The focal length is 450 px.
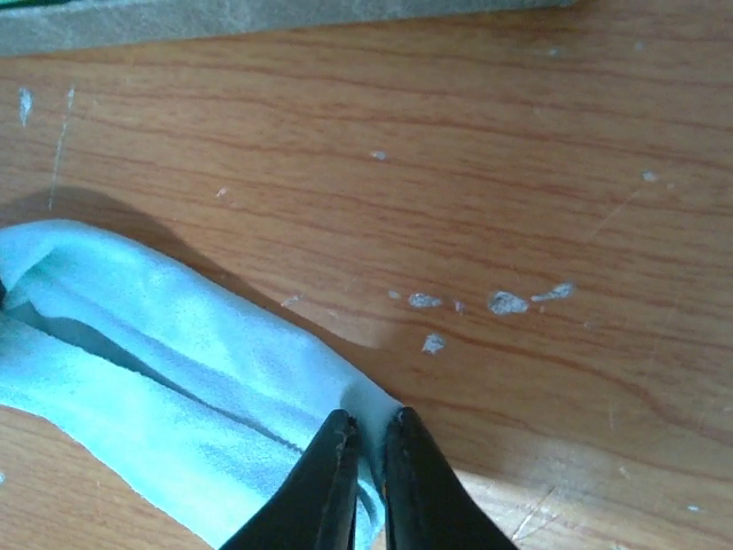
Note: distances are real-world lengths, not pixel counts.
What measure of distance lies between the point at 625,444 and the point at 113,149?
0.12 m

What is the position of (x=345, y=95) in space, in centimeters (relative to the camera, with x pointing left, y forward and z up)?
(0.4, 8.4, 3.3)

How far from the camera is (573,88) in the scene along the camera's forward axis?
0.246 feet

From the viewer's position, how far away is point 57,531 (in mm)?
131

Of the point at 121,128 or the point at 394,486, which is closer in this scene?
the point at 394,486

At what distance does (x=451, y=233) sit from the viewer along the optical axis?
8.5 cm

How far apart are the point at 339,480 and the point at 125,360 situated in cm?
6.7

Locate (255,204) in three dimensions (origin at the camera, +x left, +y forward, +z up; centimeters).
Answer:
(2.3, 9.4, 1.4)

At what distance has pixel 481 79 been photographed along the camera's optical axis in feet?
0.26

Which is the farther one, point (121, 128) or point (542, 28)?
point (121, 128)

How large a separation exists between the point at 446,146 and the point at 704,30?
0.04m

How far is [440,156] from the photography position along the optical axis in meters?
0.08

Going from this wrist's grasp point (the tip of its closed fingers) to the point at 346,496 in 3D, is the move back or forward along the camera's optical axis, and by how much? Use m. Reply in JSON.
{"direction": "back", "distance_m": 0.020}

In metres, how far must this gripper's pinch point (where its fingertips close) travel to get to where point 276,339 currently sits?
0.03

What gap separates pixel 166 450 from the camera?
10.6 centimetres

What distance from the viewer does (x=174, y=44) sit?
0.09m

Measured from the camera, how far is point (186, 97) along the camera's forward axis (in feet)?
0.30

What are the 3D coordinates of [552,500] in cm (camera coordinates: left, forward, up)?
(-3.9, 9.2, -4.7)

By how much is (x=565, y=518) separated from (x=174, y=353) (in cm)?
9.2

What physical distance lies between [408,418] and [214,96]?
7.5cm

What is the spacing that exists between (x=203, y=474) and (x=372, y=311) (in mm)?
58

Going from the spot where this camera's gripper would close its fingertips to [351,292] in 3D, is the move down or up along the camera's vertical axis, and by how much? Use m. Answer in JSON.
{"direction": "up", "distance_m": 0.028}

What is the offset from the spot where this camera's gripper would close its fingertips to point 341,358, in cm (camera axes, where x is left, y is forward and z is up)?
(0.7, 0.1, 1.4)

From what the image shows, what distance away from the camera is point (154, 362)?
10.4cm
